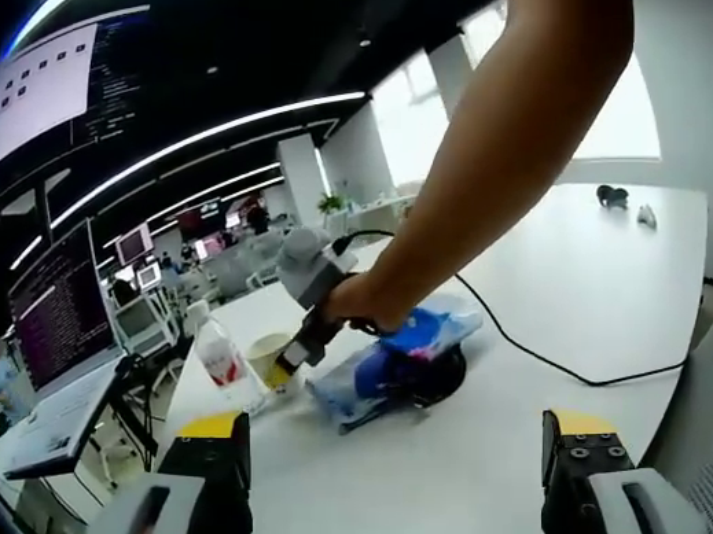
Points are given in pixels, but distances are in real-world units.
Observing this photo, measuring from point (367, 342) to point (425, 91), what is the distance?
387.6 cm

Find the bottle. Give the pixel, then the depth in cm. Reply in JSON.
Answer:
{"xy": [221, 360], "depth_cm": 34.2}

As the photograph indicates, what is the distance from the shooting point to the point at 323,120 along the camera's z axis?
5333 millimetres

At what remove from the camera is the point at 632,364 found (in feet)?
0.66

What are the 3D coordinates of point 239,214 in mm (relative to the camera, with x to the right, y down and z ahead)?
(-2545, -1160, 5907)

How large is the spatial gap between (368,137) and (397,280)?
530.2cm

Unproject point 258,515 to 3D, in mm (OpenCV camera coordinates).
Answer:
(-108, 240, 198)

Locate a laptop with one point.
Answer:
[57,394]

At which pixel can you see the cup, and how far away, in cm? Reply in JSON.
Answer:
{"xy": [268, 354], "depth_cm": 36.0}

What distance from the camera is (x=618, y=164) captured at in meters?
1.49

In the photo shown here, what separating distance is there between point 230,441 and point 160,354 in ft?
9.48

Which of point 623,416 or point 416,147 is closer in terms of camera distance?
point 623,416

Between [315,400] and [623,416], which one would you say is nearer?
[623,416]

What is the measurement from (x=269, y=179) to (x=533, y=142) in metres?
6.53

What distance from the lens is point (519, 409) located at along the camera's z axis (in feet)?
0.77

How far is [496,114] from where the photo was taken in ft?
0.49

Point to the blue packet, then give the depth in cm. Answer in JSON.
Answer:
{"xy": [393, 360], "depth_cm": 36.7}

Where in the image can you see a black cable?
[565,368]

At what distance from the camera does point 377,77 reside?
12.912ft

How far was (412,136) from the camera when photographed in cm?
392.1

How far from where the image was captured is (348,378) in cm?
37.9

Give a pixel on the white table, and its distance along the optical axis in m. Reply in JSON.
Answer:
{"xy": [469, 477], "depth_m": 0.187}

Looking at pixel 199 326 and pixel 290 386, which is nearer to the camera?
pixel 199 326
